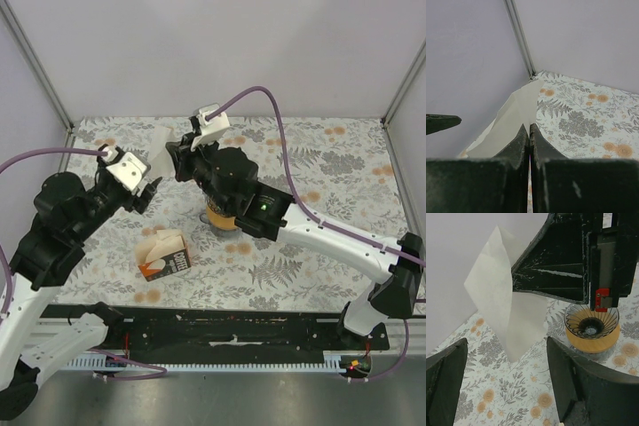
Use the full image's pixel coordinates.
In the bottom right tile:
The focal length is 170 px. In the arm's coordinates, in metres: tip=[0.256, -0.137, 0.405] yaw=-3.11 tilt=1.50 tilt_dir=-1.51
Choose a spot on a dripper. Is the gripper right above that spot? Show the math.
Dripper: pixel (591, 321)
Spot straight below the gripper: (574, 410)
Gap right in the image ≈ 0.095 m
Gap up in the image ≈ 0.179 m
Image right, in the arm's axes = (cos(yaw), sin(yaw)) = (cos(-3.11), sin(-3.11)) = (-1.000, -0.032)
Image up, in the arm's axes = (-sin(yaw), cos(yaw)) = (0.032, -1.000)
Move = gap right × image right + gap up × image up = 0.095 × (-1.000, -0.032) + 0.179 × (0.032, -1.000) = (-0.089, -0.182) m
Target = tip + move = (0.256, -0.137) + (-0.089, -0.182) = (0.167, -0.319) m
Distance to move = √((-0.089)² + (-0.182)²) = 0.203 m
Lined up (within 0.02 m)? 0.203 ≥ 0.02, so no
